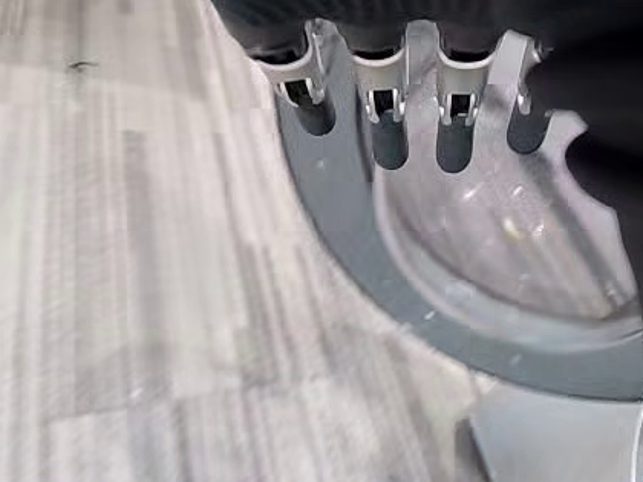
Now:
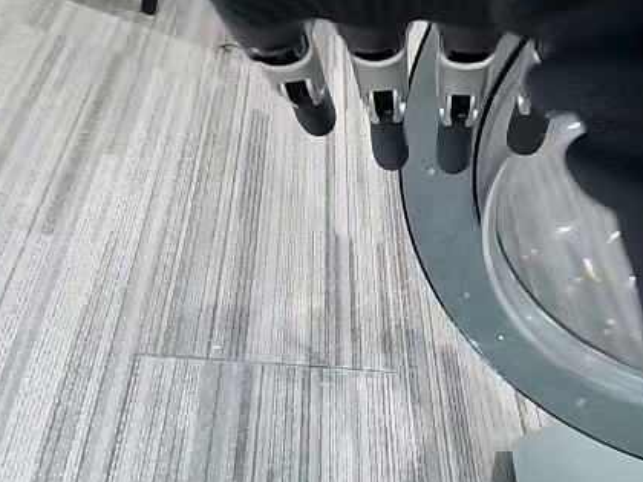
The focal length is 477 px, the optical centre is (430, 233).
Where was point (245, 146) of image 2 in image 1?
[123, 171]
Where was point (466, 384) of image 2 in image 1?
[413, 366]
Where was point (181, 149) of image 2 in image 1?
[47, 188]
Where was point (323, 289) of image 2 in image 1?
[245, 305]
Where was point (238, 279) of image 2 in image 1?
[146, 315]
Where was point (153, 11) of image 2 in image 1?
out of view
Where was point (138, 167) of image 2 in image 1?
[1, 218]
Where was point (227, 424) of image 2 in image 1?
[168, 469]
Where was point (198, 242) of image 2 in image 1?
[91, 286]
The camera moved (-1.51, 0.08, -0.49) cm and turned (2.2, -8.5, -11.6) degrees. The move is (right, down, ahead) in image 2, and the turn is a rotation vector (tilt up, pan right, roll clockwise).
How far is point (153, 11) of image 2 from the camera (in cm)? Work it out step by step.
Same point in image 1: out of view, so can't triangulate
Estimated depth ~ 74.6 cm
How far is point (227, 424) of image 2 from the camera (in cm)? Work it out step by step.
Same point in image 1: (168, 469)
Lens distortion: small
With the camera's turn undone = (168, 469) rotated by (-2.2, 8.5, 11.6) degrees = (210, 426)
Disparity in x = 210 - 227 = -17 px
Pixels from centre = 210 - 430 = -220 px
Depth = (focal length * move right - pixels from centre * move ahead) / disparity = (477 * (-1.51) - (-220) * (-0.49)) / (-17) = (-720.27 - 107.8) / (-17) = -828.07 / (-17) = 48.7 cm
